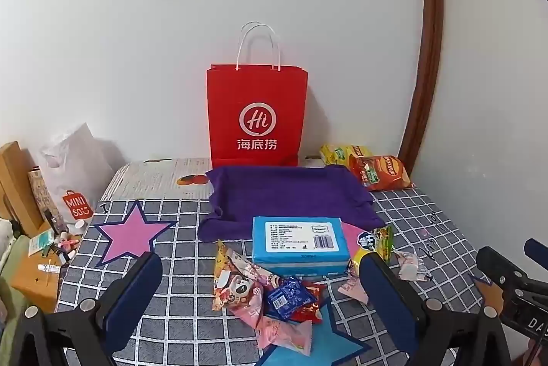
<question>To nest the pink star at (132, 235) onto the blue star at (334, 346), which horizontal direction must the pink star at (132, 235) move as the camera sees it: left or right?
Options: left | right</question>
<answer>right</answer>
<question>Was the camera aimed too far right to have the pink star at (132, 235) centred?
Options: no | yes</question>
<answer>yes</answer>
